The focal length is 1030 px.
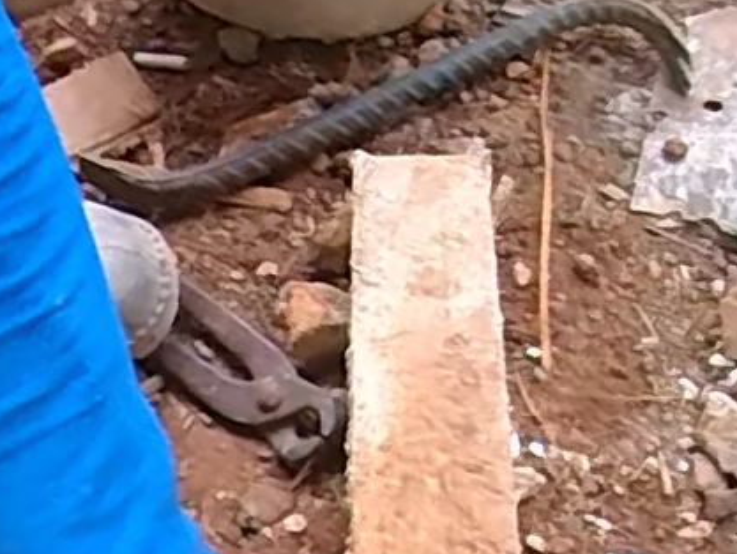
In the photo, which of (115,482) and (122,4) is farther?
(122,4)

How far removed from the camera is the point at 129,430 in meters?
0.287

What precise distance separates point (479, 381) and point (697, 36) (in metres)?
0.263

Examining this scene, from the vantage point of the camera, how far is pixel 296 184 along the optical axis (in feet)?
1.623

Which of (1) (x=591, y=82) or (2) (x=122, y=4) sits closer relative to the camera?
(1) (x=591, y=82)

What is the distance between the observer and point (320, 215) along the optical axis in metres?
0.489

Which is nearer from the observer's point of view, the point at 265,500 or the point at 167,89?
the point at 265,500

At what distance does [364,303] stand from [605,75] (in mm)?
215

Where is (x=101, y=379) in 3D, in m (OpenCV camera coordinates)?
(-0.072, 0.028, 0.282)

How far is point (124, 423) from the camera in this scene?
286mm

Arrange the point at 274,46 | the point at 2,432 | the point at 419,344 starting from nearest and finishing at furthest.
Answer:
the point at 2,432, the point at 419,344, the point at 274,46

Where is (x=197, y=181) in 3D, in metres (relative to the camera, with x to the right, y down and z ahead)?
(-0.078, -0.044, 0.477)

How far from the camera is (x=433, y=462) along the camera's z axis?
1.152 ft

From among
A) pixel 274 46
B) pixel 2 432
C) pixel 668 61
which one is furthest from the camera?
pixel 274 46

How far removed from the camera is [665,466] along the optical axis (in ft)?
1.281

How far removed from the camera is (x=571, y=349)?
427 millimetres

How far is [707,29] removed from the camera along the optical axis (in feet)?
1.731

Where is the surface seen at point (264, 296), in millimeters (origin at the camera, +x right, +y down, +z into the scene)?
(-46, 9, 456)

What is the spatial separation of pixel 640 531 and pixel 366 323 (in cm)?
13.0

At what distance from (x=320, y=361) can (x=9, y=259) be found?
0.170m

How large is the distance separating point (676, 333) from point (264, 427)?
17.5cm

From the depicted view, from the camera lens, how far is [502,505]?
0.340m

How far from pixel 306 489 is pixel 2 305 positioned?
0.159 meters
